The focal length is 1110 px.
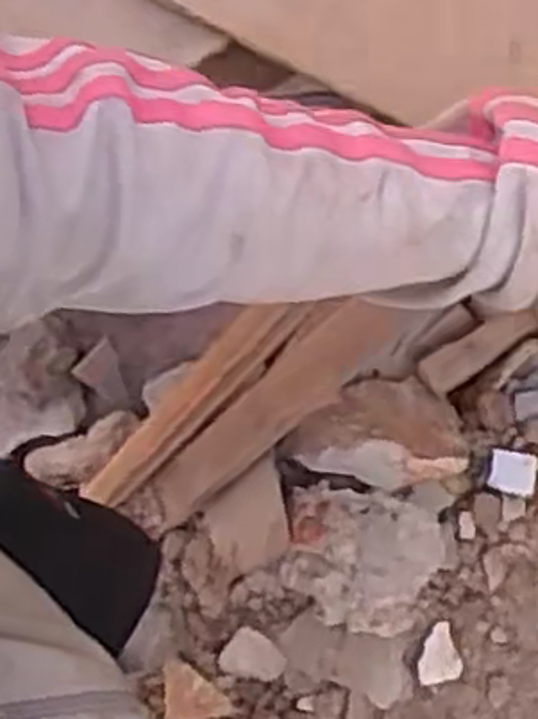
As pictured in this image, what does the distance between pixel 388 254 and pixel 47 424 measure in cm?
109.5

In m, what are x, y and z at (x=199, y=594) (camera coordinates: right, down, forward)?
(-0.086, 0.297, 1.465)

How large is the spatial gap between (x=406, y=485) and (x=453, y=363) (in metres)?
0.17

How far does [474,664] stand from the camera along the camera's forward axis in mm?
1425

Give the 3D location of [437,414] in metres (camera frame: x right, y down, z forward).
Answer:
(0.221, 0.071, 1.464)

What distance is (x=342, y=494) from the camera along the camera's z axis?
139.7cm

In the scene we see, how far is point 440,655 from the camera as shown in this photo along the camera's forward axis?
142.4cm

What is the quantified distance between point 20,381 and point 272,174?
3.492ft

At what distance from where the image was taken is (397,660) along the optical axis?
1.42 metres

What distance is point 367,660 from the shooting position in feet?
4.69

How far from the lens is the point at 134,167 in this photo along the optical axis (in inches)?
15.99

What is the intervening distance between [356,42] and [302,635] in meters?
1.03

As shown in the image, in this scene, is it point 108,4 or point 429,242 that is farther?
point 108,4

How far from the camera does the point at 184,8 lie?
1.805 ft

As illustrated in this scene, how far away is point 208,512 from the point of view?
1441 mm

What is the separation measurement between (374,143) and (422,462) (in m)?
0.96

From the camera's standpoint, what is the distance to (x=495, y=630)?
1.44 m

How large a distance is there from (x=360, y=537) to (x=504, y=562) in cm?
21.7

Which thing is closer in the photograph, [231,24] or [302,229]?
[302,229]

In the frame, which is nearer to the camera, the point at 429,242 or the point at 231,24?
the point at 429,242

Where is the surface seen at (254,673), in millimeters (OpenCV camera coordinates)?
(-15, 390, 1444)
